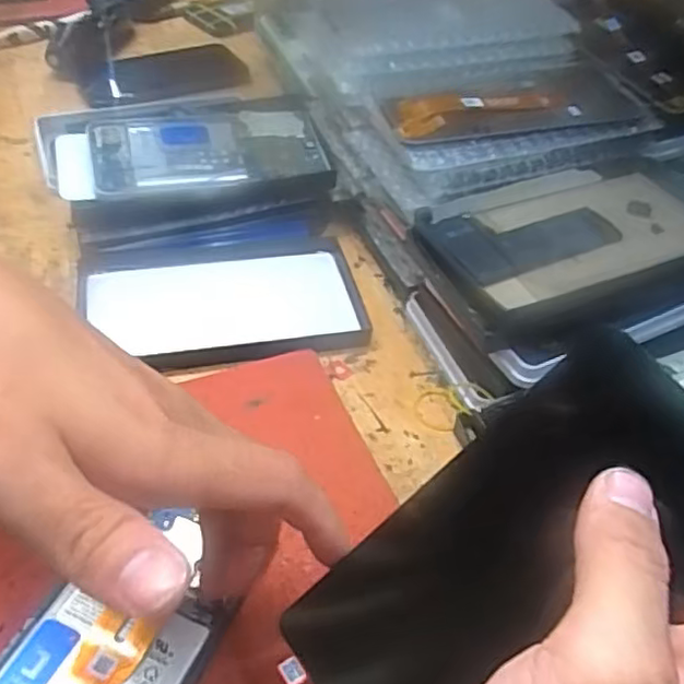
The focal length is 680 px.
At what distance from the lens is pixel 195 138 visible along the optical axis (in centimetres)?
47.7

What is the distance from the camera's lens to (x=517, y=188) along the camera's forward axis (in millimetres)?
412

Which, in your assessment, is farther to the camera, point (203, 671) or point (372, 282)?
point (372, 282)

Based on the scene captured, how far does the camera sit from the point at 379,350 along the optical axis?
425 millimetres

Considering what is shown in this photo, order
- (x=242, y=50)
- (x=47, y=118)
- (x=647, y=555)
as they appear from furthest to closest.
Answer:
1. (x=242, y=50)
2. (x=47, y=118)
3. (x=647, y=555)

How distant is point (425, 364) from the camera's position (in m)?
0.419

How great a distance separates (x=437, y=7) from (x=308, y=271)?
0.652 feet

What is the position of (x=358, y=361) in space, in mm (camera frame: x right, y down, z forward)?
(10, 12, 418)

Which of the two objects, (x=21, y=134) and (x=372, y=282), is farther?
(x=21, y=134)

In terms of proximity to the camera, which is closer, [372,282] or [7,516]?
[7,516]

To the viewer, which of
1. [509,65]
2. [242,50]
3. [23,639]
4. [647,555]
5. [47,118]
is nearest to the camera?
[647,555]

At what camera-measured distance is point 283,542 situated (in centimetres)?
32.2

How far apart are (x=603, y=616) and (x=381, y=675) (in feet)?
0.373

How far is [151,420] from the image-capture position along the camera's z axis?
213 millimetres

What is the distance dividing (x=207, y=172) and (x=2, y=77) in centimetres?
30.3

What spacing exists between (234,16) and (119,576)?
0.720 meters

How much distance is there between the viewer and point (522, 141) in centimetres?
40.0

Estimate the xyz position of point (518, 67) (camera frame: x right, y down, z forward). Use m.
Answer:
(0.118, -0.184, 0.454)

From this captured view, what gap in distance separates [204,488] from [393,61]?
324 millimetres

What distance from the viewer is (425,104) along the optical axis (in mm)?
409

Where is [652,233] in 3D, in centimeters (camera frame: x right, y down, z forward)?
(18.1, -6.3, 39.5)

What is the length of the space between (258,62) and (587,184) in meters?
0.407

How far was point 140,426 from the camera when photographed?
0.208 meters
